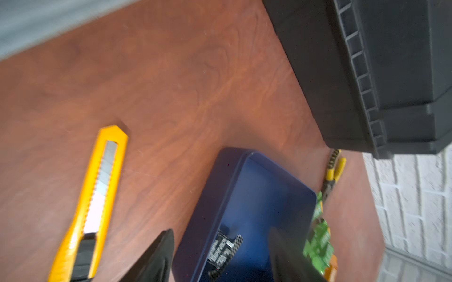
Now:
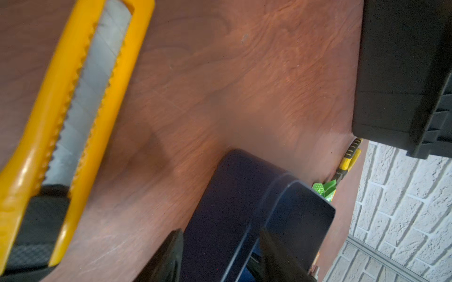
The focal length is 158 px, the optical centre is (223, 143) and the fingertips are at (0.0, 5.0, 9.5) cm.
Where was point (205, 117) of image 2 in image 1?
[171, 175]
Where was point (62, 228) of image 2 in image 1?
[93, 256]
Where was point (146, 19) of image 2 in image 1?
[124, 144]
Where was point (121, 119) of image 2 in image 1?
[119, 191]
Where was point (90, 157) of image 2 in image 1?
[105, 216]
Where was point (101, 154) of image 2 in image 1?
[110, 213]
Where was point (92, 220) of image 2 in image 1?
[109, 251]
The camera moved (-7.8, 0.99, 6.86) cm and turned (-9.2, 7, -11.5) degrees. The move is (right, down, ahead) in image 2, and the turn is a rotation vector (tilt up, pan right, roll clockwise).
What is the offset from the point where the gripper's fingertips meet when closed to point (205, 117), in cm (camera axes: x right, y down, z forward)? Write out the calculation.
In image 1: (171, 175)
Lens distortion: small
With the camera's turn undone = (171, 175) rotated by (9.2, -7, 11.5) degrees = (147, 137)
Parallax in x = 147 − 205 = -58 px
Pixels from centre = 147 − 223 = -76 px
Depth = (focal length × move right − pixels from centre × move ahead) / parallax = (158 × (-7.8) − (-76) × 6.86) / (-58) = (-1232.4 − (-521.36)) / (-58) = -711.04 / (-58) = 12.3 cm
Right of the camera = (x − centre x) × depth / focal length = (205 − 223) × 12.3 / 158 = -1.4 cm
Down from the camera = (y − centre y) × depth / focal length = (117 − 143) × 12.3 / 158 = -2.0 cm
Offset = (right, down, depth) − fingertips = (-1.4, -2.0, 12.3) − (0.0, 5.0, 9.5) = (-1.4, -7.0, 2.8) cm
Between the fingers? no
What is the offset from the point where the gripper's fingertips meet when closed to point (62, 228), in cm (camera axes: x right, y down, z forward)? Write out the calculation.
In image 1: (93, 256)
Lens distortion: small, but non-square pixels can throw off triangulation
Depth ≈ 7.6 cm
Right of the camera ≈ -7.8 cm
Down from the camera ≈ 3.8 cm
Offset = (right, down, depth) − fingertips = (-7.8, 3.8, 7.6) − (0.0, 5.0, 9.5) = (-7.8, -1.2, -1.9) cm
Between the fingers? no
